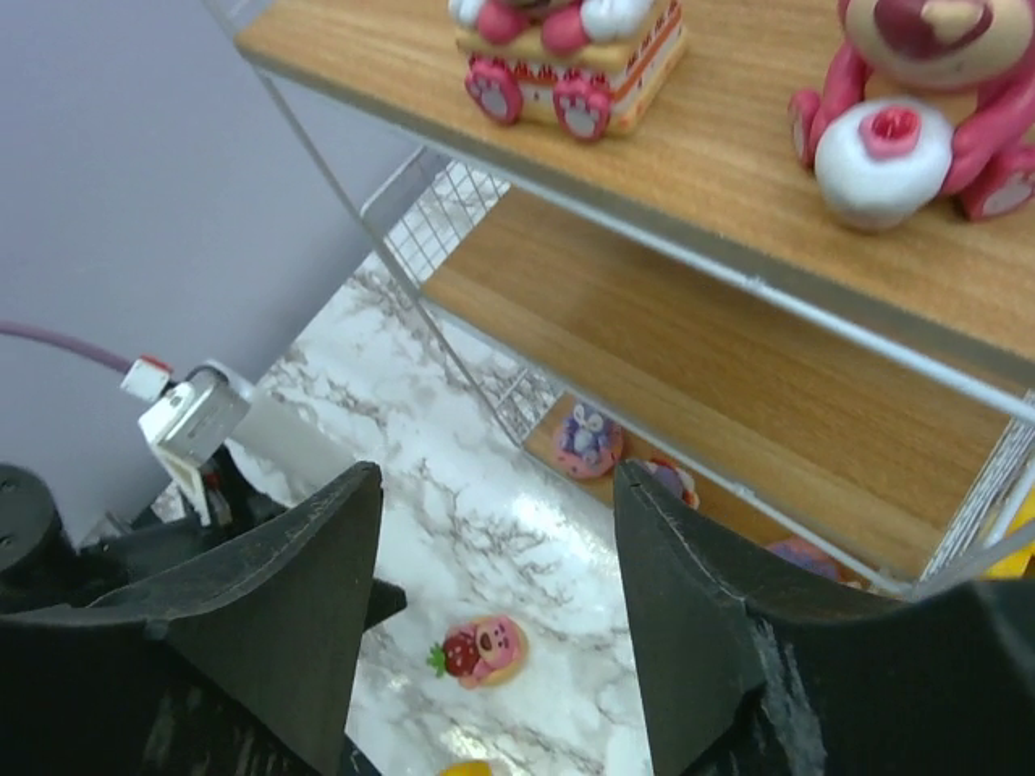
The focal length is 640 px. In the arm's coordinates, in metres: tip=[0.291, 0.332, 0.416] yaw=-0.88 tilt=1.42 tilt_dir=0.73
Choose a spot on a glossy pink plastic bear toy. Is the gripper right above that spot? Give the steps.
Glossy pink plastic bear toy: at (935, 47)
Spot straight below the gripper: (662, 676)
Offset right in the image ~ 0.092 m
Offset up in the image ~ 0.036 m
Image right, in the arm's axes = (cos(yaw), sin(yaw)) = (cos(-0.88), sin(-0.88)) = (0.637, -0.771)
Image up, in the arm's axes = (-sin(yaw), cos(yaw)) = (0.771, 0.637)
Move = offset right * image right + offset up * image up = 0.092 * (0.637, -0.771) + 0.036 * (0.771, 0.637) = (0.086, -0.048) m
Goal = tip + move = (0.291, 0.332) + (0.086, -0.048) = (0.377, 0.284) m
Length of the move = sqrt(0.086**2 + (-0.048)**2) = 0.098 m
Lined up (within 0.02 m)? 0.098 >= 0.02, so no
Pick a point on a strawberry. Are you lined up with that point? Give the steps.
Strawberry: at (455, 658)
Spot straight below the gripper: (662, 676)
Offset right in the image ~ -0.146 m
Offset up in the image ~ 0.013 m
Image right, in the arm's axes = (cos(yaw), sin(yaw)) = (cos(-0.88), sin(-0.88)) = (0.637, -0.771)
Image up, in the arm's axes = (-sin(yaw), cos(yaw)) = (0.771, 0.637)
Move = offset right * image right + offset up * image up = -0.146 * (0.637, -0.771) + 0.013 * (0.771, 0.637) = (-0.083, 0.121) m
Goal = tip + move = (0.291, 0.332) + (-0.083, 0.121) = (0.208, 0.453) m
Length of the move = sqrt((-0.083)**2 + 0.121**2) = 0.147 m
Lined up (within 0.02 m)? 0.147 >= 0.02, so no
